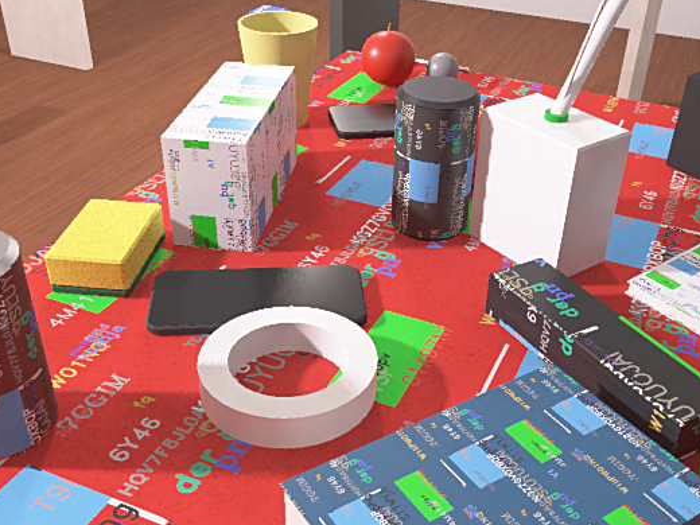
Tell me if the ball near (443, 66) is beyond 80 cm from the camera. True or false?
True
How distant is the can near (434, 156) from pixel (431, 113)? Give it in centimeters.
Around 3.5 cm
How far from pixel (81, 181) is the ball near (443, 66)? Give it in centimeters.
Around 171.3 cm
